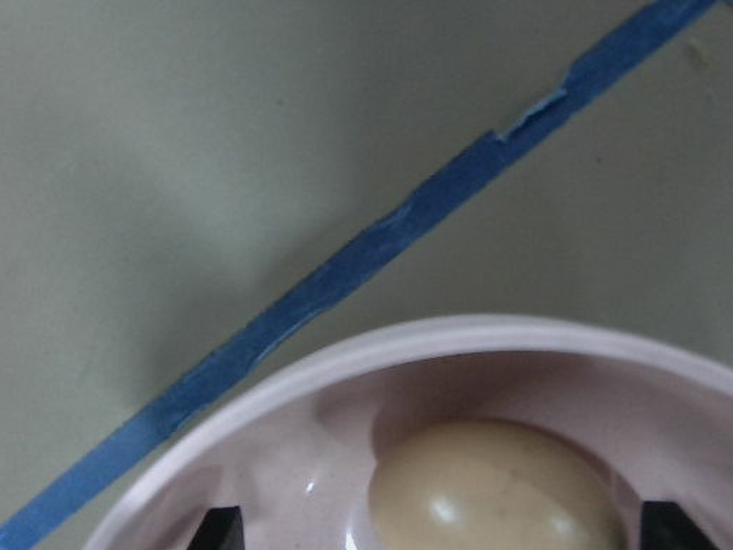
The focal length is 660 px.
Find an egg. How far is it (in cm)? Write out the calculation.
Pixel: (490, 512)
Edges: (372, 522), (621, 522)
Span in the image = 621 - 372 = 249 px
Actual span ≈ 5.7 cm
Depth = focal length · actual span / span in the image = 660 · 5.7 / 249 = 15.1 cm
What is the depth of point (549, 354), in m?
0.154
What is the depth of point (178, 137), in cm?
15.2
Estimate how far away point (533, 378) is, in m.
0.157
